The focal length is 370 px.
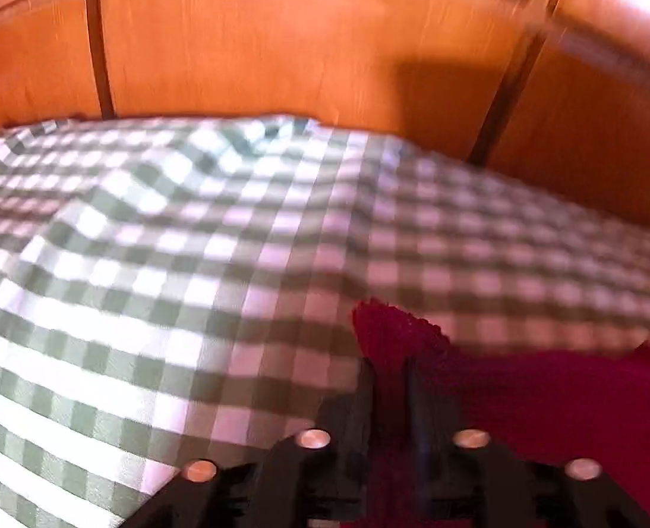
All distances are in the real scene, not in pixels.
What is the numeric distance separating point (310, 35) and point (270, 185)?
0.420ft

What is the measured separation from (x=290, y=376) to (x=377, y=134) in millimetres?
231

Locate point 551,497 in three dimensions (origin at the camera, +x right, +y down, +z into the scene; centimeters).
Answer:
(4.5, 4.9, 5.3)

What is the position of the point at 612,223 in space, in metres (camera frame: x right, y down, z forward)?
(0.256, -0.040, 0.253)

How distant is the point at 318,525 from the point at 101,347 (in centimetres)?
11.8

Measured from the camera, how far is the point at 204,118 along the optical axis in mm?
307

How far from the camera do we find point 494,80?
0.241 m

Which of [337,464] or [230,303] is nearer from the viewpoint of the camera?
[337,464]

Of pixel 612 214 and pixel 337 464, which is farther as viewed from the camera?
pixel 612 214

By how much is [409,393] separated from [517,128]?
269mm

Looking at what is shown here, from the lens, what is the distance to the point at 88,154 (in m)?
0.236

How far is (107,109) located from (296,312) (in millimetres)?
312

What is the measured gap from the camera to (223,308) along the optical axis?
0.159 metres

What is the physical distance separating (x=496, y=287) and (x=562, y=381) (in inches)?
2.52

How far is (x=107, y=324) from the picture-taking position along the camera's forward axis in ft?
0.484

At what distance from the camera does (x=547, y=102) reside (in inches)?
9.47

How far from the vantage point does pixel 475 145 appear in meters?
0.289

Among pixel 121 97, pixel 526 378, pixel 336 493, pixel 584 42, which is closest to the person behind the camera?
pixel 336 493

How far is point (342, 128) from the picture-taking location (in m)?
0.301

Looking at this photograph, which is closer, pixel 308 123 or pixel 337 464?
pixel 337 464

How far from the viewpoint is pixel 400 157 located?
260mm

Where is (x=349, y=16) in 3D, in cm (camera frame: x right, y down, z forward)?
(1.1, -18.3, 22.5)

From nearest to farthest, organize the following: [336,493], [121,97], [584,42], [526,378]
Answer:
1. [336,493]
2. [526,378]
3. [584,42]
4. [121,97]
